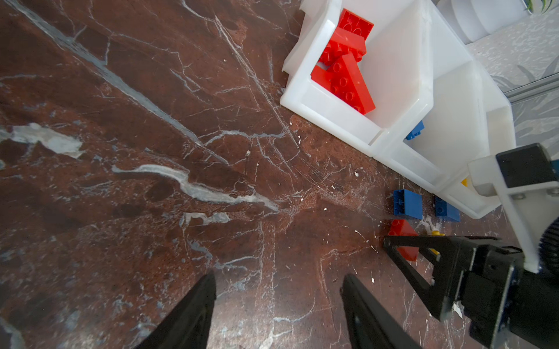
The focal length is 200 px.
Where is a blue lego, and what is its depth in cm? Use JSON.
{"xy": [408, 202], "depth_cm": 25.3}
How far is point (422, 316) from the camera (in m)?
0.25
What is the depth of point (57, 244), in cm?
11.5
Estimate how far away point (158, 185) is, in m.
0.14
